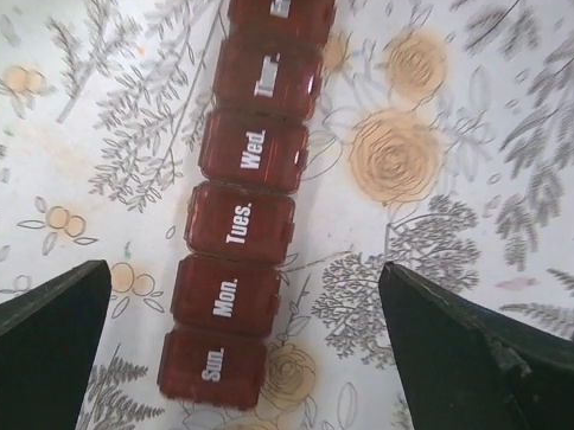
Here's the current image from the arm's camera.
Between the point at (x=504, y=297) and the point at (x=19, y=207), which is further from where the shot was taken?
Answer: point at (x=504, y=297)
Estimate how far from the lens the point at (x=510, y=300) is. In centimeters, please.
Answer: 21.5
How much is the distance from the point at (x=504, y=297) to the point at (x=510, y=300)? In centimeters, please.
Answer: 0.3
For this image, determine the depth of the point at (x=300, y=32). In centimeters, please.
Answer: 17.8
